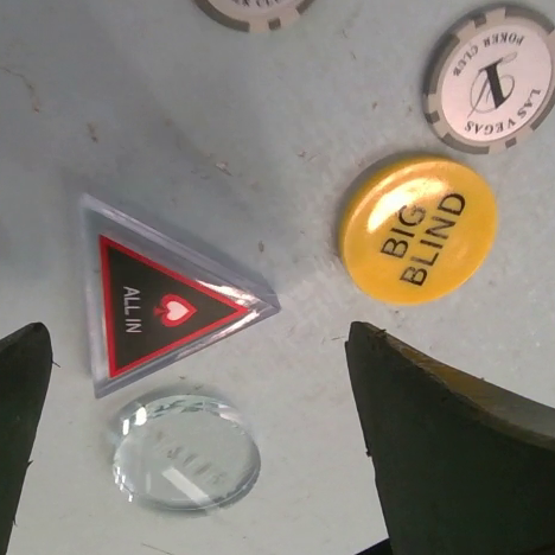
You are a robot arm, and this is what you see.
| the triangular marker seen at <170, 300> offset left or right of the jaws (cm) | 1 left |
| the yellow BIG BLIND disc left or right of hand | right |
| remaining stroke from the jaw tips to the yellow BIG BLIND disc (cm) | 3 |
